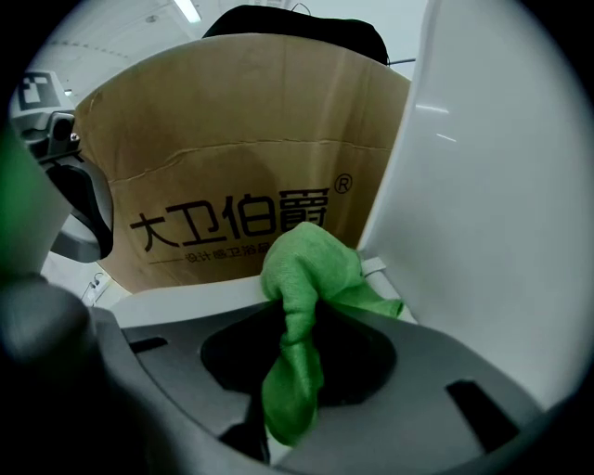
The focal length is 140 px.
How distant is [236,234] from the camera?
0.214m

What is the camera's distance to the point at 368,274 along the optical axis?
0.411 ft

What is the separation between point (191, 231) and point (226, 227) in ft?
0.192

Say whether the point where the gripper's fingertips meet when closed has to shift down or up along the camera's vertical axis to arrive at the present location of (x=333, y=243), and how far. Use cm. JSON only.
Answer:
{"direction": "up", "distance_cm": 4.6}

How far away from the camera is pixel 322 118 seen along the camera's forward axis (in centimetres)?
14.1

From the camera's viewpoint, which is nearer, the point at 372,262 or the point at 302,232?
the point at 302,232

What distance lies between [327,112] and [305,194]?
0.372 ft

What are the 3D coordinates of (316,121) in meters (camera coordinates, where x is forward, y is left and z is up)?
(0.142, -0.020, 0.135)

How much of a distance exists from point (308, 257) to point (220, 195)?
0.494 feet

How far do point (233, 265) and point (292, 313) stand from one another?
21.2 cm

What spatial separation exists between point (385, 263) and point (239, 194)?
0.192 m

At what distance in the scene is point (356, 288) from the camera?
0.342ft

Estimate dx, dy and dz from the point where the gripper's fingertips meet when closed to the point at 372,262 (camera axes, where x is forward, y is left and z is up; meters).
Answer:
(0.024, -0.081, 0.025)

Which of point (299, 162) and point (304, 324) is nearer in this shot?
point (304, 324)

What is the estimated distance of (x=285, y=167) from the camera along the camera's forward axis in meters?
0.172

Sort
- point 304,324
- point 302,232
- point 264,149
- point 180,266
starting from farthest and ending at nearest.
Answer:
point 180,266 → point 264,149 → point 302,232 → point 304,324

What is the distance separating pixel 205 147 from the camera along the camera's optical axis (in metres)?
0.128

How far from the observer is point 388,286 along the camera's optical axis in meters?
0.112

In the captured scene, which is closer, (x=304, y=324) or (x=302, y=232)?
(x=304, y=324)

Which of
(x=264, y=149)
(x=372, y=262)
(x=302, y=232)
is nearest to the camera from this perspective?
(x=302, y=232)

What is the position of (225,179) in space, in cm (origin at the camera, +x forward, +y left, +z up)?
(16.0, 9.4, 7.0)

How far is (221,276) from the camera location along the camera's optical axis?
10.51 inches

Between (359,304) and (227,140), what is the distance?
208mm

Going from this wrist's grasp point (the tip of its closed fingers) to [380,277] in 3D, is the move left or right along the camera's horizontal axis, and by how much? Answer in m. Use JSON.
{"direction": "right", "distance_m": 0.084}

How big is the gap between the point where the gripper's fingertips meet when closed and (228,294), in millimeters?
67

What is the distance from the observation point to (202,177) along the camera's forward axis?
149 mm

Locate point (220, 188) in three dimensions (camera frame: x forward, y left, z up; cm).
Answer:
(16.5, 10.4, 5.9)
